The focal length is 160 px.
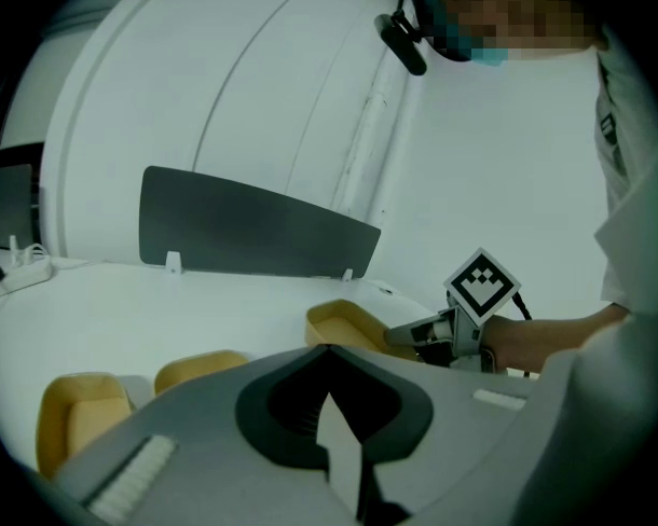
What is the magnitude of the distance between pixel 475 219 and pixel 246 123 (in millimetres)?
940

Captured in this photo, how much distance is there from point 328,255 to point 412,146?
31.17 inches

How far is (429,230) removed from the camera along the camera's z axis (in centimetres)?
70.7

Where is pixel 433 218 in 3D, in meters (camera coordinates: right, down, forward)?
(0.500, -0.216, 0.695)

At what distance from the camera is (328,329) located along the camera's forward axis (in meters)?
0.271

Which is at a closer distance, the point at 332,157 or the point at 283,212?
the point at 283,212

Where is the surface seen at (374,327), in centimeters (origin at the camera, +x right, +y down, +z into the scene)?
(7.8, 10.9, 26.0)

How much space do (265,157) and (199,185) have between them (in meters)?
0.247

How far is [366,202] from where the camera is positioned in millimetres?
746

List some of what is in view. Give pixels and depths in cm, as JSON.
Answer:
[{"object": "dark divider screen", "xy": [252, 232], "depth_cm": 41.1}]

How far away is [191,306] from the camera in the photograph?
0.853 ft

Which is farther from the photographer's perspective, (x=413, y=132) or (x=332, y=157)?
(x=413, y=132)

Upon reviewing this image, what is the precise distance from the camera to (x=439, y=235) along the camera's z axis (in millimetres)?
678

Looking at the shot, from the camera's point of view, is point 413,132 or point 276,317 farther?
point 413,132

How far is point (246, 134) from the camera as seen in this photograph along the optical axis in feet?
1.276

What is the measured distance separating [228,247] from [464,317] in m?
0.492

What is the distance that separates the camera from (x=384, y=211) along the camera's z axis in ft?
2.307

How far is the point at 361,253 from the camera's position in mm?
679
